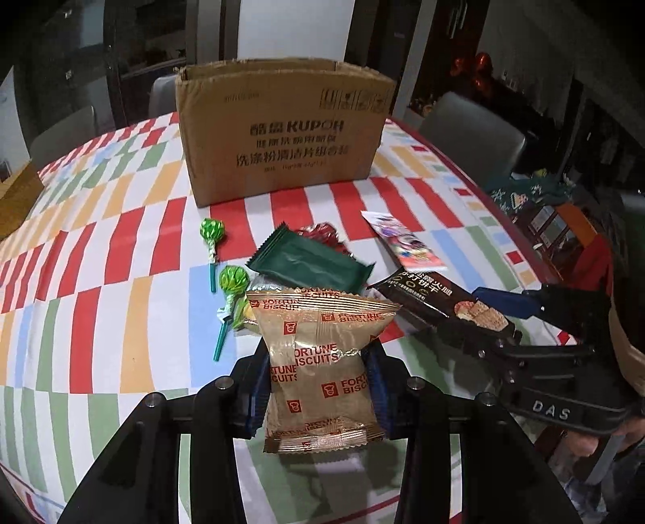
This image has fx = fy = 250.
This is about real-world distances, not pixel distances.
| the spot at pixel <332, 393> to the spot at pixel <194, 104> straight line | 23.8 cm |
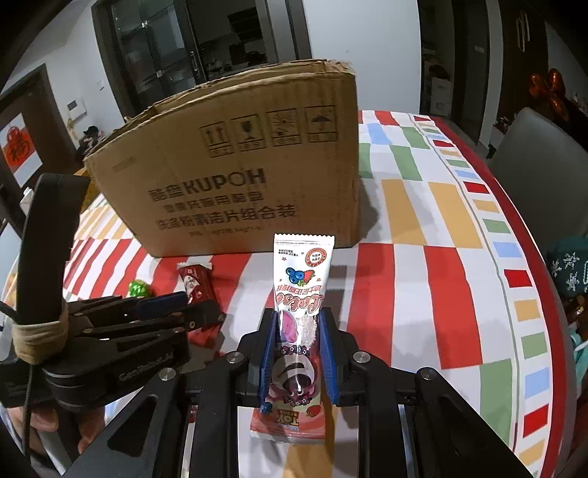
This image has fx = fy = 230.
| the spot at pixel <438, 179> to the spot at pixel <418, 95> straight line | 112.5 cm |
